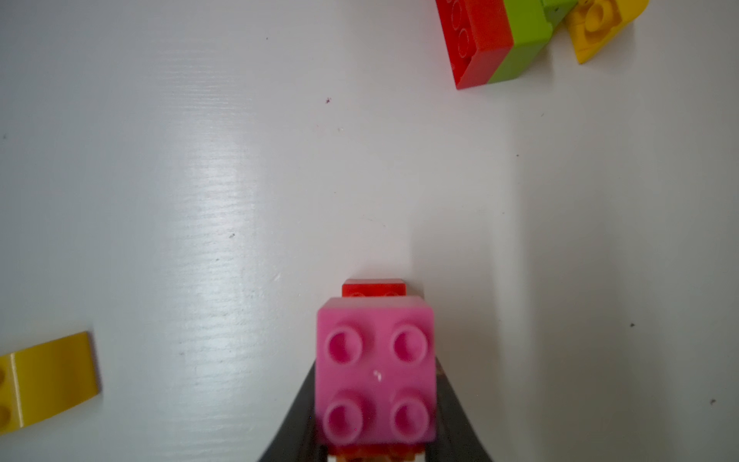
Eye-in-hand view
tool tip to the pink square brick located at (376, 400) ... 1 in
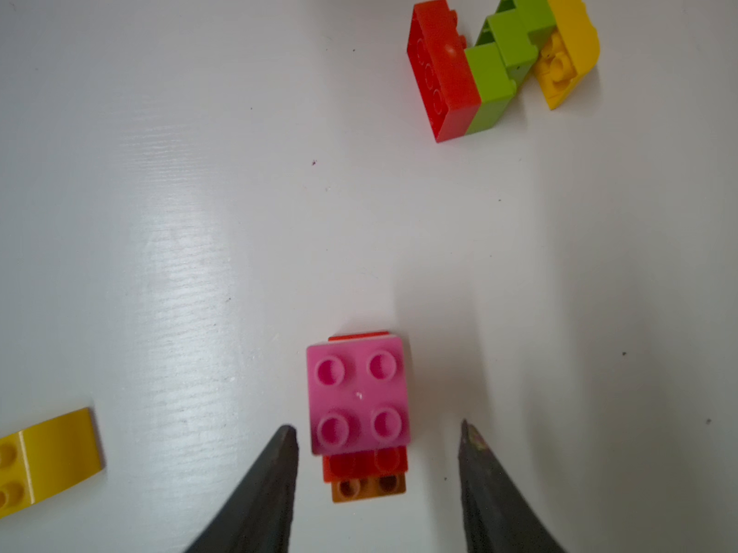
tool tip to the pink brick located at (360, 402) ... 1 in
